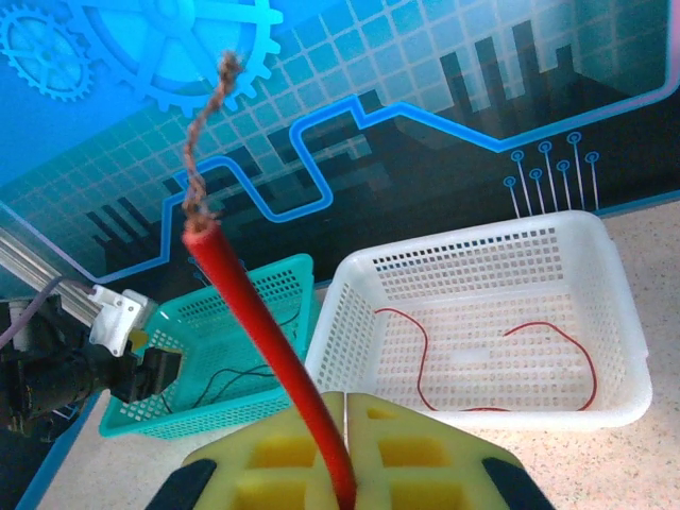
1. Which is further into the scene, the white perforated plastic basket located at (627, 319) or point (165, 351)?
point (165, 351)
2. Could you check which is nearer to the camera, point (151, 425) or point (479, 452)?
point (479, 452)
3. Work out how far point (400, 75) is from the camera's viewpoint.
531 mm
